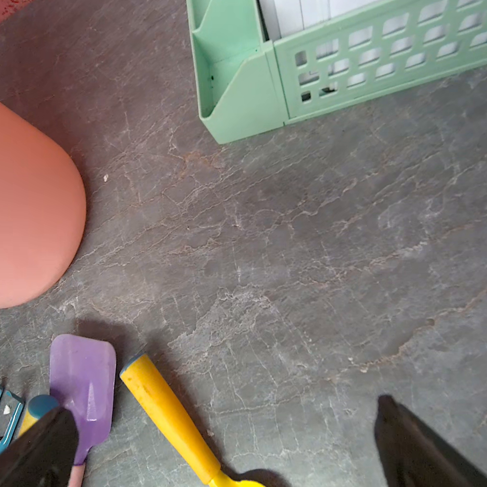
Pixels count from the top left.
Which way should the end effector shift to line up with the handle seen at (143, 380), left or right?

Pretty sure it's left.

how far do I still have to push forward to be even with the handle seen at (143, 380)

11.8 cm or so.

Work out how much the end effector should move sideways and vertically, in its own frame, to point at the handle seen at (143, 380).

Go 6.3 cm to the left and 11.6 cm down.

